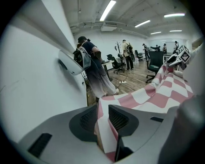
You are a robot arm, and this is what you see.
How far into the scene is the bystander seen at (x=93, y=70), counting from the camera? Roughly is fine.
0.8 m.
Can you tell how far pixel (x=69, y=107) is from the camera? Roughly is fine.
0.4 m.
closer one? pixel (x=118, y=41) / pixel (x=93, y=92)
Pixel (x=93, y=92).
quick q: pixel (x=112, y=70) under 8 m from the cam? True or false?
True.
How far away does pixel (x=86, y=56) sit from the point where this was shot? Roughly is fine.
0.6 m.
